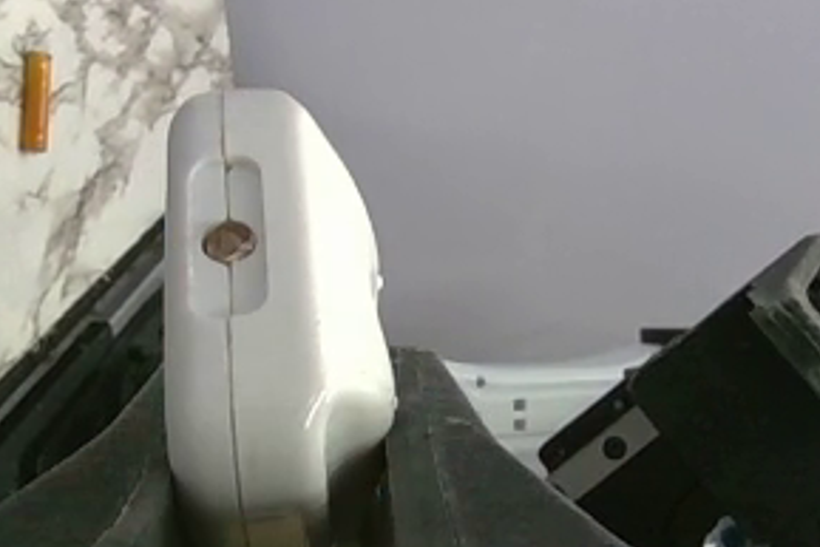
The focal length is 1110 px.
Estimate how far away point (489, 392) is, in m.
0.57
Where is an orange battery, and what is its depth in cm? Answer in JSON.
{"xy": [35, 72], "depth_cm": 48.1}
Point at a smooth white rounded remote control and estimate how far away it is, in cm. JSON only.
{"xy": [276, 347], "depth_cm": 9.9}
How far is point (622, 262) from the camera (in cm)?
79.5
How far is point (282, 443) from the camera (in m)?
0.10
